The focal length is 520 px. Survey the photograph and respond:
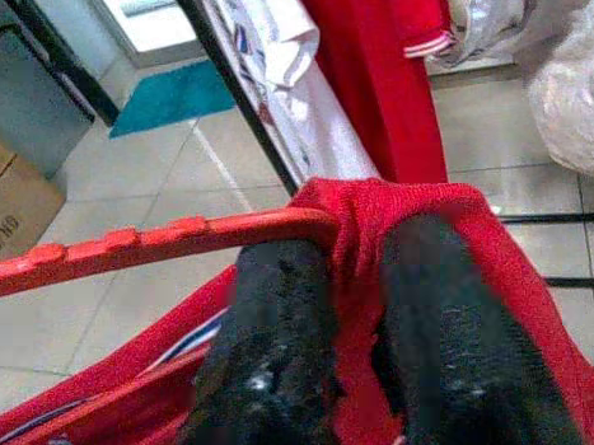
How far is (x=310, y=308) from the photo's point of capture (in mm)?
69

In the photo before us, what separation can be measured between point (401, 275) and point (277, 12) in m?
0.503

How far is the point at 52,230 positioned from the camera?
1.587 m

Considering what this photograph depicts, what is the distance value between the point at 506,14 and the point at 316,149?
302 millimetres

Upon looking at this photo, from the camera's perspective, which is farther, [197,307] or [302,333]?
[197,307]

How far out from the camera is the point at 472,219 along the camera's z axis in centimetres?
9.2

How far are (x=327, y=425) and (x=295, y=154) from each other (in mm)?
744

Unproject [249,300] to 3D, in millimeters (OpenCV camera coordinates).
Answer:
(-6, 10, 69)

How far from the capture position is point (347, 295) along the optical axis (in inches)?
3.58

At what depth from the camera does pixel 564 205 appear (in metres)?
1.006

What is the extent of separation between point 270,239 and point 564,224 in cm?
103.7

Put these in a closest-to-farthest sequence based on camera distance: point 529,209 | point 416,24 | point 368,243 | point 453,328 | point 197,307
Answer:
point 453,328 → point 368,243 → point 197,307 → point 416,24 → point 529,209

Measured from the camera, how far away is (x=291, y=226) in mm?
81

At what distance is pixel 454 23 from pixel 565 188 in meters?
0.679

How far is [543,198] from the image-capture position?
1034 millimetres

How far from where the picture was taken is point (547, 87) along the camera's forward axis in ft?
1.994

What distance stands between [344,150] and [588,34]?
33.6 cm

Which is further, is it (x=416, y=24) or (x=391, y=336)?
(x=416, y=24)

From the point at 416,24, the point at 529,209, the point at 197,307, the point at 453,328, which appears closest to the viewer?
the point at 453,328

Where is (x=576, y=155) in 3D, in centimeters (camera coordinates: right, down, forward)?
(33.3, -7.9, 59.1)

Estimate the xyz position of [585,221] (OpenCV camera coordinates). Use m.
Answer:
(0.555, -0.001, 0.959)

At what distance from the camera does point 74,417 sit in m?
0.122

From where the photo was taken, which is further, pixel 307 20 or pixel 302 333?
pixel 307 20
